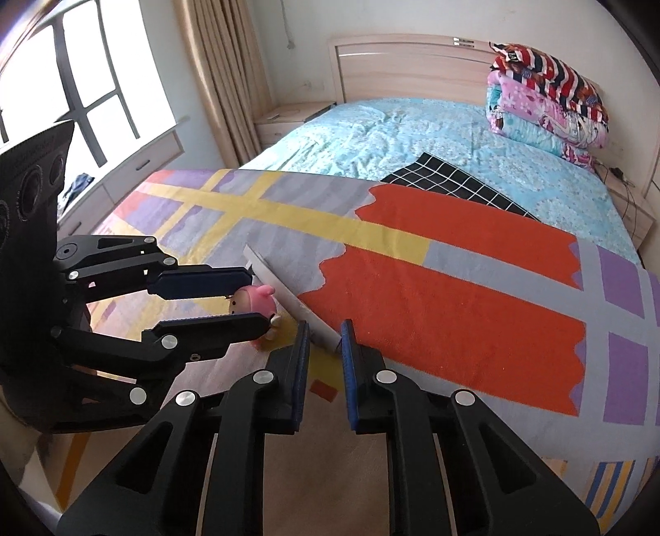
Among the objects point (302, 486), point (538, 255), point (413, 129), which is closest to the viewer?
point (302, 486)

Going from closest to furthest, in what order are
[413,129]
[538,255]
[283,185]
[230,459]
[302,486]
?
[230,459]
[302,486]
[538,255]
[283,185]
[413,129]

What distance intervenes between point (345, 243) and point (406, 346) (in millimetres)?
71

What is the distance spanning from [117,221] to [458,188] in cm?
67.8

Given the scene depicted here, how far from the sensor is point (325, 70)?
1.169 m

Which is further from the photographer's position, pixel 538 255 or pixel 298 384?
pixel 538 255

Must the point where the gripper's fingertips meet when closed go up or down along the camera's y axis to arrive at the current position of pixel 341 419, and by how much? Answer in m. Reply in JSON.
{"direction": "down", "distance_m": 0.025}

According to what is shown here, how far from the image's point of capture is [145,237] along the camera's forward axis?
11.4 cm

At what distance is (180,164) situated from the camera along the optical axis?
114.1 centimetres

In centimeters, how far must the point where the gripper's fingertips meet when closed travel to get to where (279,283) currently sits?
4.0

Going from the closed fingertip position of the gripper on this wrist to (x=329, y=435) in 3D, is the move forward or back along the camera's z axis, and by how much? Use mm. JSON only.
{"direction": "back", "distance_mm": 43}

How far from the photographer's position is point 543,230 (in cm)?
12.4

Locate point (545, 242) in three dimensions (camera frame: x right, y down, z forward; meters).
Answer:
(0.140, -0.017, 0.118)

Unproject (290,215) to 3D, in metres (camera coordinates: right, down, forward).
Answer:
(-0.027, -0.038, 0.175)

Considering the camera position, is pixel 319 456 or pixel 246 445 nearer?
pixel 246 445

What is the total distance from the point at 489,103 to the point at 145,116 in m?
1.981

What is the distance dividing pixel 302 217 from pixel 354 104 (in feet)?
4.369

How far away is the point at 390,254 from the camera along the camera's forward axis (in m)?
0.137

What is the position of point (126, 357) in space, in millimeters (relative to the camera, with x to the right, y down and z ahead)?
(-68, 29, 61)

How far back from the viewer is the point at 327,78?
121.0 centimetres

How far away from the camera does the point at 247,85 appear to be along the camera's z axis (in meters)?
1.174

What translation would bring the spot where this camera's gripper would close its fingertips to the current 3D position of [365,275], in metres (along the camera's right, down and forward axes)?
(0.018, -0.033, 0.003)

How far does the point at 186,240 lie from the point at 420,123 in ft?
3.213

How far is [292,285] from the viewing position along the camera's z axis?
13.7 cm

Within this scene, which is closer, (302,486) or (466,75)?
(302,486)

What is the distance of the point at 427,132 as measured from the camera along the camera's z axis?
771mm

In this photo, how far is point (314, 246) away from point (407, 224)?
5.8 cm
